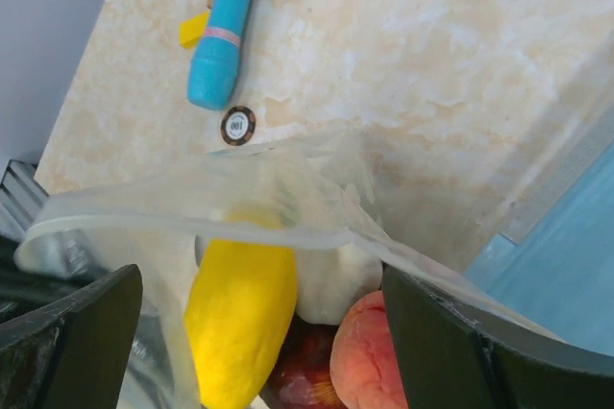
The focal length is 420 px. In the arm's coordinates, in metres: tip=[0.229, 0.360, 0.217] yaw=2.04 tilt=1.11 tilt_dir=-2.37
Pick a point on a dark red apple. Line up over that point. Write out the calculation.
Dark red apple: pixel (299, 396)
Where the gripper would land: (350, 276)
Gap right in the image ≈ -0.032 m
Gap up in the image ≈ -0.068 m
Image right, in the arm's axes = (cos(yaw), sin(yaw)) = (cos(2.04), sin(2.04)) = (-0.452, 0.892)
Image up, in the arm's axes = (-sin(yaw), cos(yaw)) = (-0.892, -0.452)
Move = gap right * image right + gap up * image up = -0.032 * (-0.452, 0.892) + (-0.068) * (-0.892, -0.452) = (0.075, 0.002) m
New position = tip + move = (0.229, 0.360) + (0.075, 0.002) = (0.304, 0.362) m
Length of the move = sqrt(0.075^2 + 0.002^2) = 0.075 m
Lined up to begin with (within 0.02 m)? 0.075 >= 0.02, so no
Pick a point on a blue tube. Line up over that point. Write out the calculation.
Blue tube: pixel (214, 61)
Where the gripper would land: (350, 276)
Gap right in the image ≈ -0.146 m
Gap up in the image ≈ 0.198 m
Image right, in the arm's axes = (cos(yaw), sin(yaw)) = (cos(2.04), sin(2.04)) = (-0.452, 0.892)
Image up, in the arm's axes = (-sin(yaw), cos(yaw)) = (-0.892, -0.452)
Move = gap right * image right + gap up * image up = -0.146 * (-0.452, 0.892) + 0.198 * (-0.892, -0.452) = (-0.111, -0.220) m
New position = tip + move = (0.229, 0.360) + (-0.111, -0.220) = (0.118, 0.140) m
Length of the move = sqrt((-0.111)^2 + (-0.220)^2) = 0.246 m
Lined up to begin with (within 0.02 m)? 0.246 >= 0.02, so no
